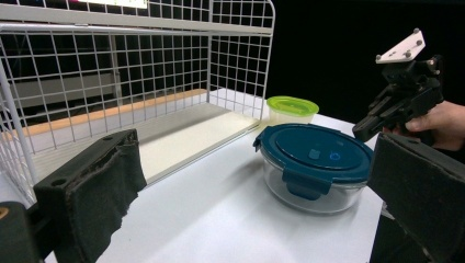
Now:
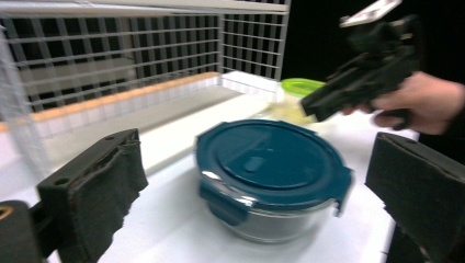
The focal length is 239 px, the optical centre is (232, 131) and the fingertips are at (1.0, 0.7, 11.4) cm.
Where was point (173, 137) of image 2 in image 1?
[162, 153]
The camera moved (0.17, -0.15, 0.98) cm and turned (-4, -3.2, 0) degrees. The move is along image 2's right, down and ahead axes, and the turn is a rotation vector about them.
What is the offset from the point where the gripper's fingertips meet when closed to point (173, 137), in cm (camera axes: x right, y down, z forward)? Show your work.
Match in image 1: (162, 153)
Lens distortion: small
With the camera's turn undone = (162, 153) rotated by (4, 3.2, 0) degrees = (177, 136)
Shift in x = 177 - 173 = 4 px, too small to triangulate
Estimated depth ≈ 36.0 cm
Right of the camera = (x - centre x) * depth / focal length = (173 - 232) * 36.0 / 239 = -8.9 cm
Down from the camera = (y - centre y) * depth / focal length = (137 - 131) * 36.0 / 239 = 0.9 cm
Offset = (right, down, depth) - fingertips = (-8.9, 0.9, 36.0) - (1.0, 0.7, 11.4) = (-9.9, 0.2, 24.6) cm
Would closing now pinch that exact spot? no
